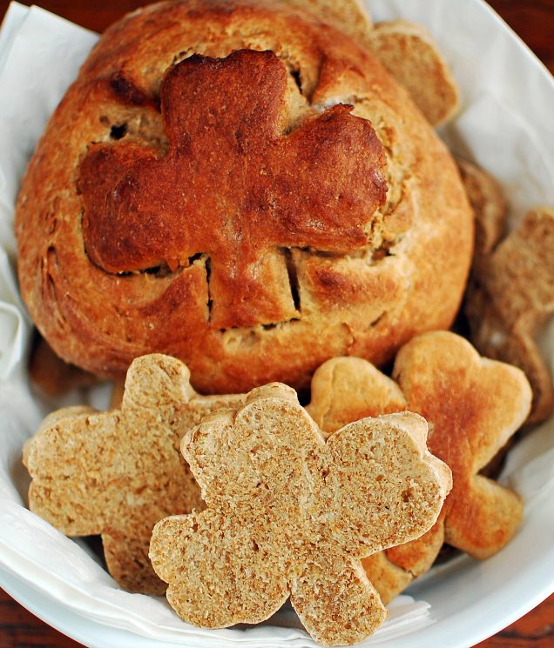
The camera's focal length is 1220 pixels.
Query: whats closer to the camera the clover shaped scone @ (296,514) or point (498,33)
Result: clover shaped scone @ (296,514)
Query: Camera-to-clover shape on bread @ (233,185) range, in centimeters? Leave out the unit.
Result: 37.9
Query: What's the range from the camera to point (168,144), in centimeters? Leave out the unit.
Result: 38.9
Query: need distance the clover shape on bread @ (233,185) to the clover shaped scone @ (296,514)
Use centimeters. Leave out the unit.
Result: 10.3
